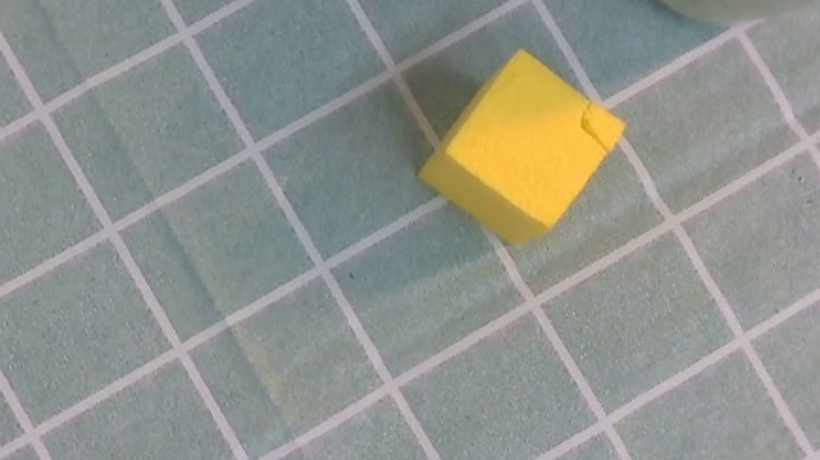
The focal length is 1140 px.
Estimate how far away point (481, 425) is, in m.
0.337
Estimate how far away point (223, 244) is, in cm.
33.8
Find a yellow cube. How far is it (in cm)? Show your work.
Pixel: (532, 138)
Edge pixels: (473, 216), (571, 86)
Size in the image = sqrt((571 - 473)^2 + (216 - 86)^2) = 163 px
Physical size: about 4.6 cm
Distance = focal length * physical size / size in the image = 1140 * 4.6 / 163 = 32.2 cm
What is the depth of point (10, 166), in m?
0.338
